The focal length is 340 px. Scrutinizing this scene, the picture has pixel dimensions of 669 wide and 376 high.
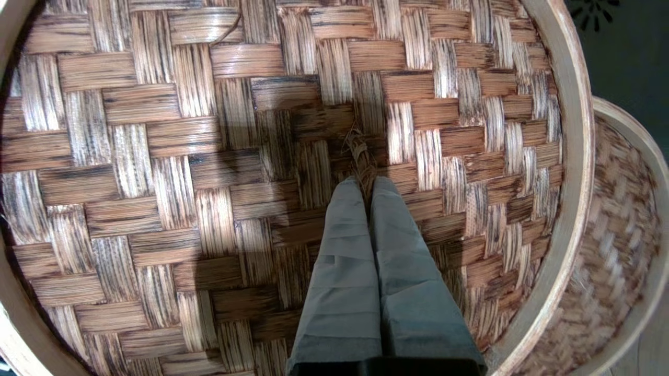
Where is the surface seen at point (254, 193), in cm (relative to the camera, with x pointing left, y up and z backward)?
(3.6, -0.2, -15.0)

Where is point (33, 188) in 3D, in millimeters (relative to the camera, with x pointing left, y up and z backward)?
(119, 0, -131)

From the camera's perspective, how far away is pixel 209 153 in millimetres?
143

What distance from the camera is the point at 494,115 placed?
17.7 cm

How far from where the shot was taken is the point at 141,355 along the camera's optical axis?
0.151 m

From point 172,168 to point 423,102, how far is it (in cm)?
11.8

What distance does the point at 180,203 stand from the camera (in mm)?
144

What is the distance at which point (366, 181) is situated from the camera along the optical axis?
0.468 feet

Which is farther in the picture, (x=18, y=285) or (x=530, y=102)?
(x=530, y=102)

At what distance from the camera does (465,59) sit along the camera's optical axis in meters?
0.167

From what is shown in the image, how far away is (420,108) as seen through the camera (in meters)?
0.164

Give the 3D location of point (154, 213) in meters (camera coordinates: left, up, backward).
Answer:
(0.077, -0.010, -0.142)

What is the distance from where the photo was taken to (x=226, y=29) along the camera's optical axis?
0.137 m

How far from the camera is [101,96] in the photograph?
0.131 m

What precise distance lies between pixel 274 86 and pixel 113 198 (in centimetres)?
8.1

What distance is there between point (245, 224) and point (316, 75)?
73 mm

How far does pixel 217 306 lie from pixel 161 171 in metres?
0.067

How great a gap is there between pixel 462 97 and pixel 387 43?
4.8 cm

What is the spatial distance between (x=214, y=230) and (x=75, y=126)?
6.7 centimetres
